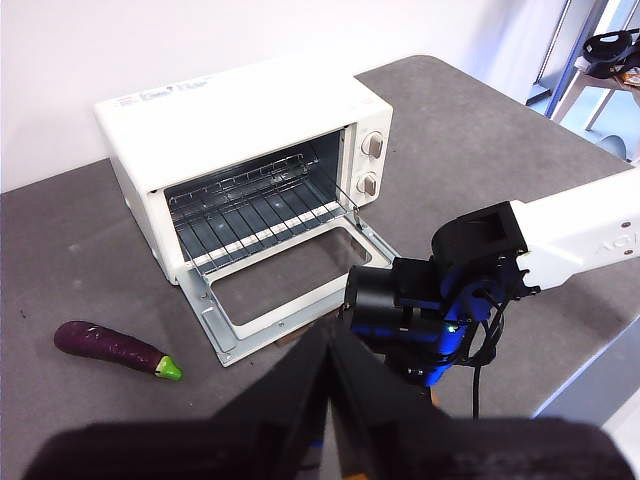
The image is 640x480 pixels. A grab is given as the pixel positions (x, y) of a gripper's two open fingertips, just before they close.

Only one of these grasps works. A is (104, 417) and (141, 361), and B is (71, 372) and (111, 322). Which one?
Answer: B

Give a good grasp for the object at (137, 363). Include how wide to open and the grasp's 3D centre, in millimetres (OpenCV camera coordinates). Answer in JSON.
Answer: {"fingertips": [[102, 379], [137, 329]], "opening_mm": 74, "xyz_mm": [-261, 142, 576]}

